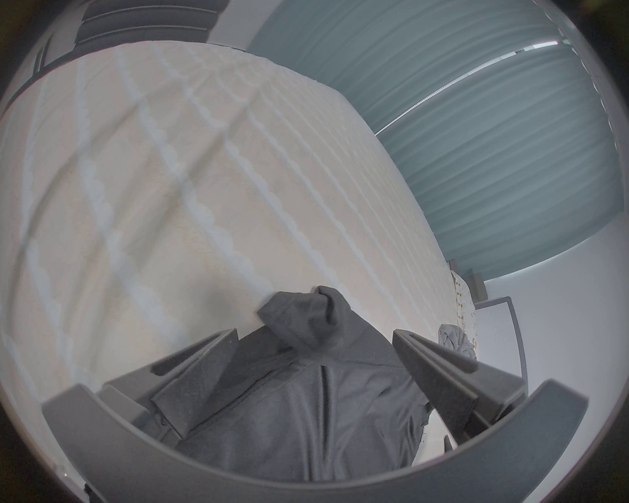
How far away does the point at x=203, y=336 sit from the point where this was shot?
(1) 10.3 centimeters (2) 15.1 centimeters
(1)
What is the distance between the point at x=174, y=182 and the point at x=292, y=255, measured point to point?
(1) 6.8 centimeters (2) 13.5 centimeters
(2)
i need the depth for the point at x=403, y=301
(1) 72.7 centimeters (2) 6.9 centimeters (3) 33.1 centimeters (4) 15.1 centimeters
(3)
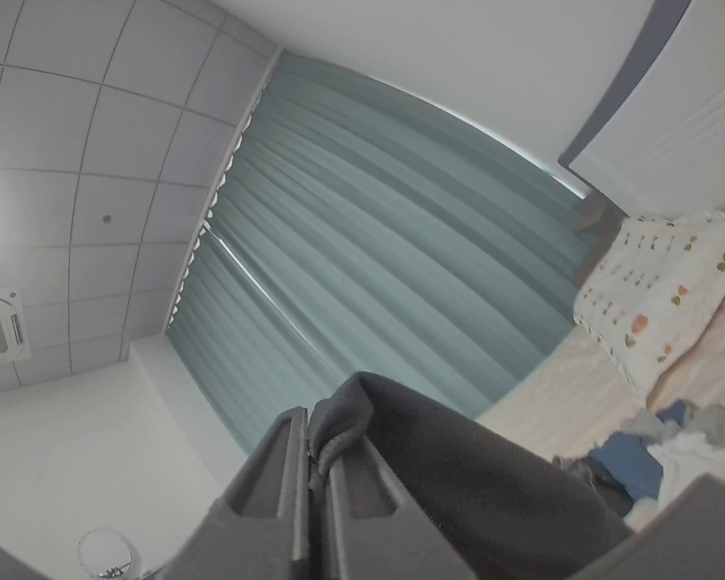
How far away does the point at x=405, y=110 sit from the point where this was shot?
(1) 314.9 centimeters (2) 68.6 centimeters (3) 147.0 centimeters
(3)
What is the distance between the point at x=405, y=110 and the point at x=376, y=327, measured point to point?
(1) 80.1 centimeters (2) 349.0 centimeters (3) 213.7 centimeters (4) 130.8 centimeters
(4)
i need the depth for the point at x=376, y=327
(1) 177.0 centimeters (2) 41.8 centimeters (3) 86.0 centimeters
(1)
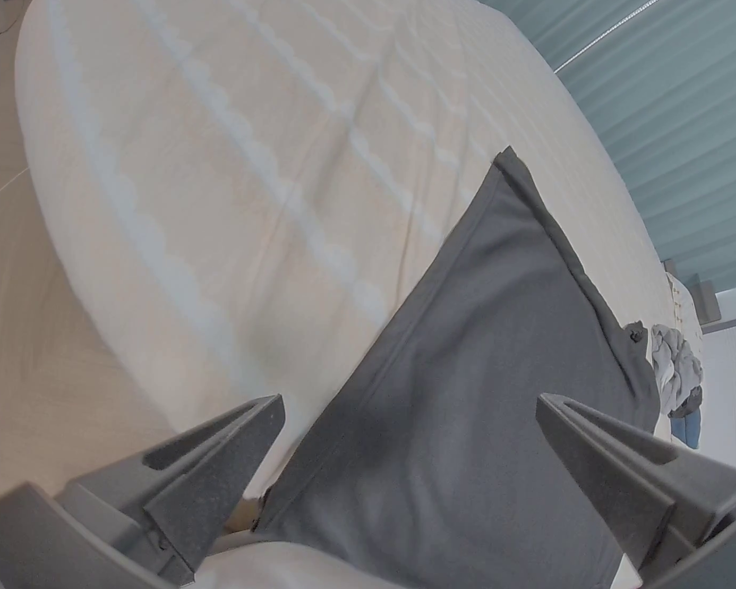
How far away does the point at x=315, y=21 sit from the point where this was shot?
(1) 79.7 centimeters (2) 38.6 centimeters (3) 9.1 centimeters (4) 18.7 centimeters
(4)
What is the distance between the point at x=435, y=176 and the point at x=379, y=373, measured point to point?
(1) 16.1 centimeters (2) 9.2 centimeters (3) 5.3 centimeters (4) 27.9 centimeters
(1)
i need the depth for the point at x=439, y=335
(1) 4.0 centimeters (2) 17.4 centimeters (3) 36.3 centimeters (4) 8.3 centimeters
(2)
